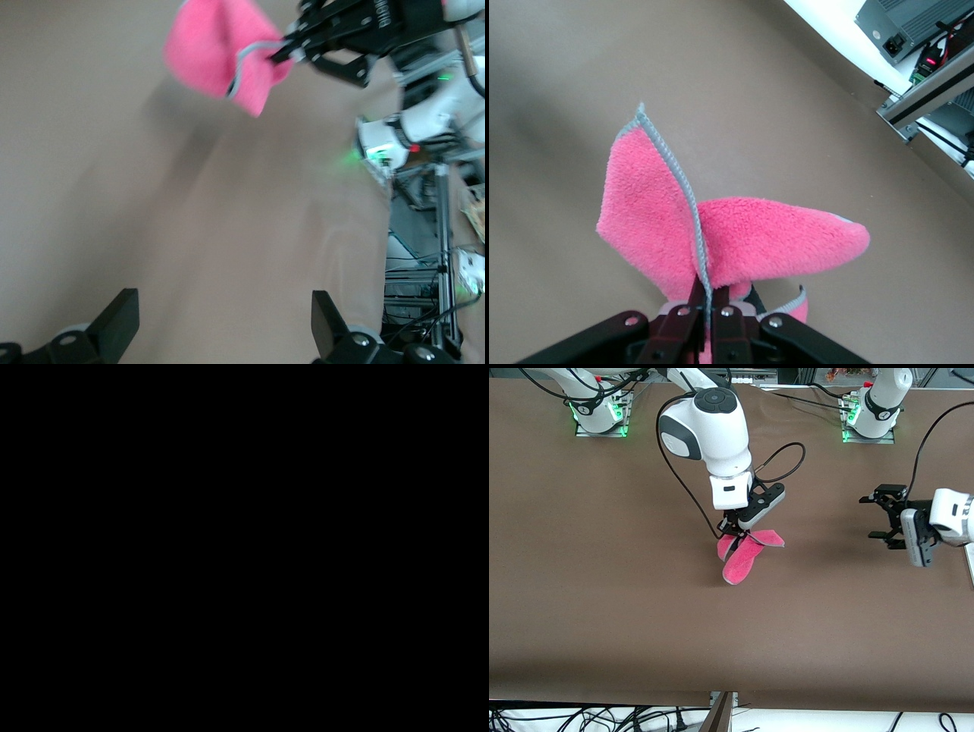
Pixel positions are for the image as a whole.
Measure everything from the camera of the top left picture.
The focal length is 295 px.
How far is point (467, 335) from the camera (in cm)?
95.0
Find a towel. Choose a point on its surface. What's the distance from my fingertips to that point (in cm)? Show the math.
Where the fingertips would meet: pixel (226, 296), depth ≈ 16.4 cm
Towel: pixel (224, 53), depth ≈ 37.4 cm
Forward = object depth − fingertip depth = 37.4 − 16.4 = 21.0 cm
Right of the fingertips ≈ -1.5 cm
Down from the fingertips ≈ -23.1 cm
Total distance = √(forward² + right² + down²) = √(21.0² + (-1.5)² + (-23.1)²) = 31.3 cm
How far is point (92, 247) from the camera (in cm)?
41.5
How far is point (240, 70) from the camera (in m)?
0.365
